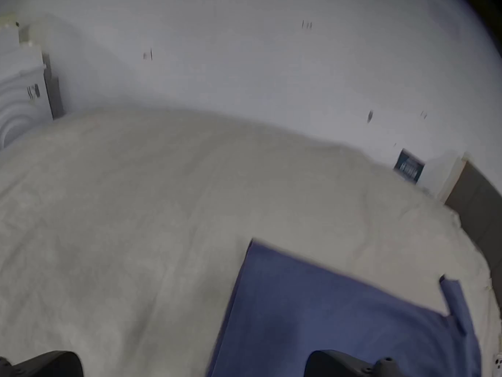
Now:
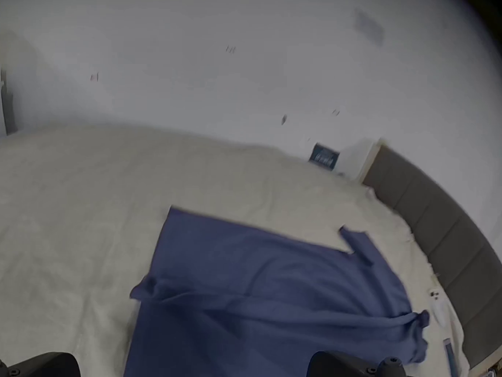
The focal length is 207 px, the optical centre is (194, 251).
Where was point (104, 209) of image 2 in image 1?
[147, 234]
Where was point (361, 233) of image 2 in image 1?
[455, 283]
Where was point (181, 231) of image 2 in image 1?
[266, 284]
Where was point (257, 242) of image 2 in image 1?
[366, 309]
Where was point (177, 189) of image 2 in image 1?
[258, 205]
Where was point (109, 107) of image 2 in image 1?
[166, 91]
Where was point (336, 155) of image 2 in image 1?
[421, 166]
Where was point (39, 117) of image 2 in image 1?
[88, 101]
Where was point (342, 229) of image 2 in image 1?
[442, 280]
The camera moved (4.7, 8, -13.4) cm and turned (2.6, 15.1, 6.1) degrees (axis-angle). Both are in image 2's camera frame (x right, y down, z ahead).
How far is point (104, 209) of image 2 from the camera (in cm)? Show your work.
In image 1: (147, 234)
Lens distortion: too large to triangulate
Estimated depth ≈ 37.0 cm
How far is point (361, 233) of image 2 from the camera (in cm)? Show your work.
In image 1: (455, 283)
Lens distortion: too large to triangulate
Estimated depth ≈ 49.3 cm
